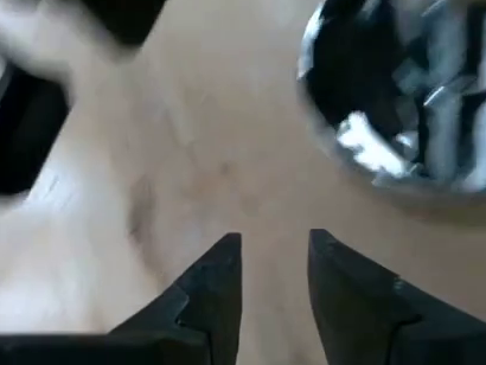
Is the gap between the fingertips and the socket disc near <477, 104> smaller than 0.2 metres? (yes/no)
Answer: yes
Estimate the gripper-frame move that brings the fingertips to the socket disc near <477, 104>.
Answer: 0.057 metres to the right, 0.039 metres up and 0.014 metres forward
